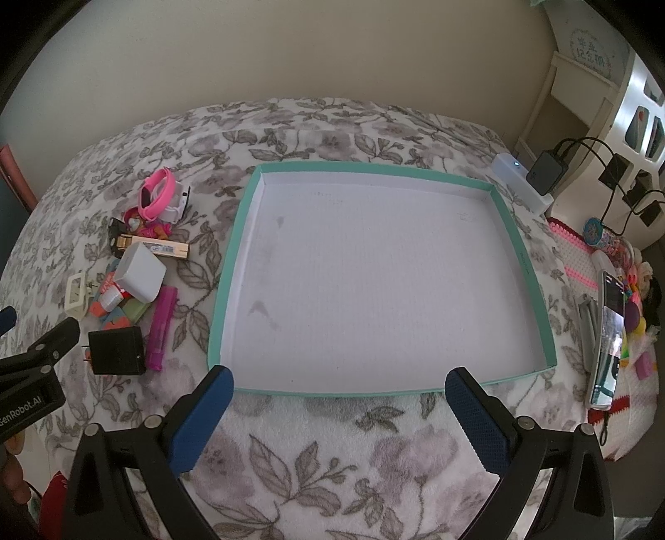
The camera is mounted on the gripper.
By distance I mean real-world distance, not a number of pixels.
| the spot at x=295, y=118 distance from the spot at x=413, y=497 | 52.9 cm. |
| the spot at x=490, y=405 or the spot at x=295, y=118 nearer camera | The spot at x=490, y=405. |
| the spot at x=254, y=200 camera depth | 25.3 cm. |
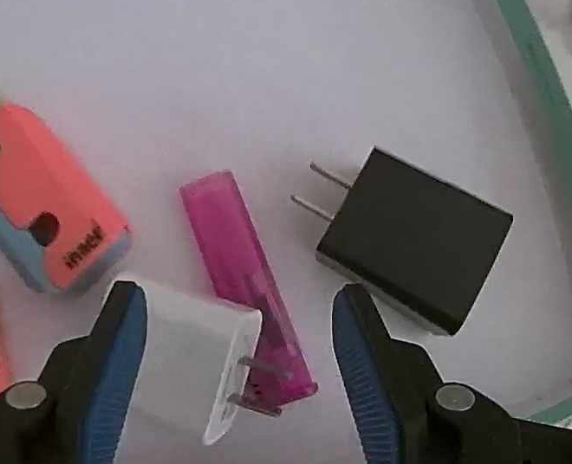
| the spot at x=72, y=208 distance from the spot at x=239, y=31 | 9.4 cm. |
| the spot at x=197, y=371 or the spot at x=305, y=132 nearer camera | The spot at x=197, y=371. |
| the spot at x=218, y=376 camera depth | 14.8 cm. |
